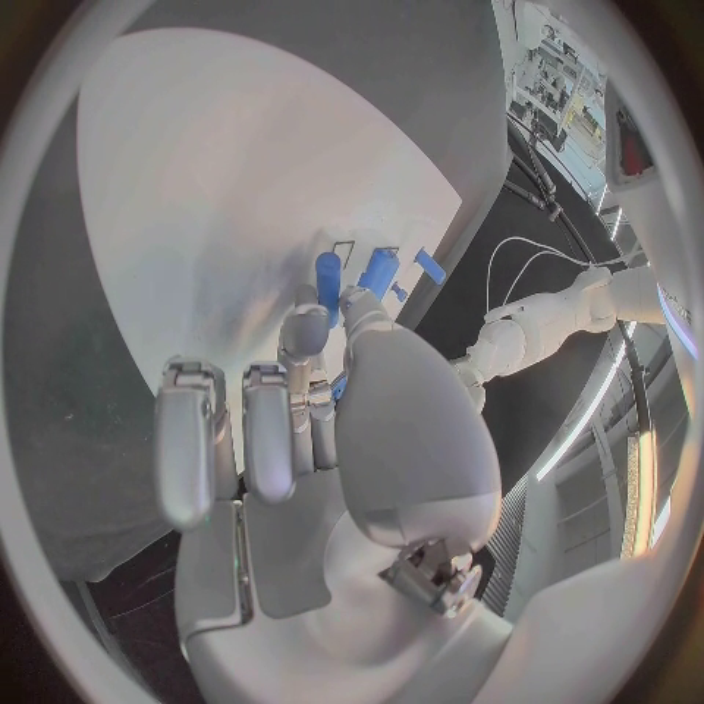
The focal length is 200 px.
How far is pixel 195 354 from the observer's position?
0.309 ft

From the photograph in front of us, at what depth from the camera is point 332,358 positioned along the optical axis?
0.271m

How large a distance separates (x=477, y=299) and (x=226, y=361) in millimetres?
762

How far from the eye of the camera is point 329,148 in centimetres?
7.8

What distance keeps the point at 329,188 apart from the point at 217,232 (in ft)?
0.199

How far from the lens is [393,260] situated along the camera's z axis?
14.3cm

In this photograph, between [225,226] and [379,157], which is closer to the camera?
[225,226]

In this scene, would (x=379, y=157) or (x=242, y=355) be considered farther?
(x=242, y=355)

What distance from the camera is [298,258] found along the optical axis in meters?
0.112

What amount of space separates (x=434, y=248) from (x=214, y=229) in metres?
0.315

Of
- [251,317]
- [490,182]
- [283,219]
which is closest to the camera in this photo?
[283,219]

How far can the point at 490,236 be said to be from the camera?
53.1 centimetres

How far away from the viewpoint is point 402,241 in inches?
7.52

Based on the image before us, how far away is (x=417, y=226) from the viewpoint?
196mm

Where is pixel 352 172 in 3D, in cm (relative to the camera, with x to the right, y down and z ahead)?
(0.5, -8.3, 9.7)

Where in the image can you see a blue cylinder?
(327,276)

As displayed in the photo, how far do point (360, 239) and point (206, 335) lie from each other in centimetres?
11.8

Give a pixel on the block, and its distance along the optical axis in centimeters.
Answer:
(380, 267), 13.9 centimeters

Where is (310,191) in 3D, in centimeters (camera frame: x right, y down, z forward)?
(-1.8, -6.5, 8.8)
